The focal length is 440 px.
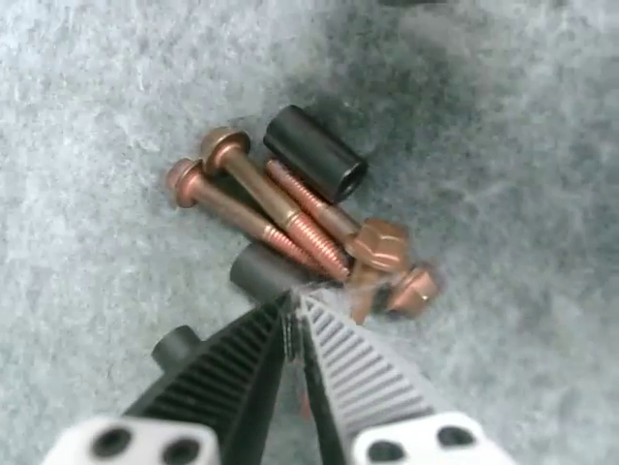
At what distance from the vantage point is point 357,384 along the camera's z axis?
0.295 ft

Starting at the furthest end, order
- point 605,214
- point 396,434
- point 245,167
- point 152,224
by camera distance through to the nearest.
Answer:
point 152,224 > point 245,167 > point 605,214 > point 396,434

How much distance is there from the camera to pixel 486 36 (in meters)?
0.13

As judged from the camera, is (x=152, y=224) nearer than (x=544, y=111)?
No

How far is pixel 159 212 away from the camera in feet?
0.58

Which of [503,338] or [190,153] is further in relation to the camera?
[190,153]

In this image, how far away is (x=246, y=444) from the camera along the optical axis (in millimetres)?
86

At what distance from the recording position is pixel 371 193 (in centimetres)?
14.6

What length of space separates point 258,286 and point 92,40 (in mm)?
138

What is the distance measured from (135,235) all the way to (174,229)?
0.065 feet

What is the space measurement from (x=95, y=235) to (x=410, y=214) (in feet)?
0.45

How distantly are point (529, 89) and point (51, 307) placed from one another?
21.0 centimetres

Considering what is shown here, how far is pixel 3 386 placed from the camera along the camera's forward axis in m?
0.21

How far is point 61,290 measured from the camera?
0.20 metres

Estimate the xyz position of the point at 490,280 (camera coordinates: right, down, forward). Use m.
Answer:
(0.054, 0.014, 0.131)

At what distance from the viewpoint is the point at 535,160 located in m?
0.13

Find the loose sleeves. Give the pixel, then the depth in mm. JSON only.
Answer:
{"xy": [314, 152], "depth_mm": 139}

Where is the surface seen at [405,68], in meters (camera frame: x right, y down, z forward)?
(0.031, -0.053, 0.141)
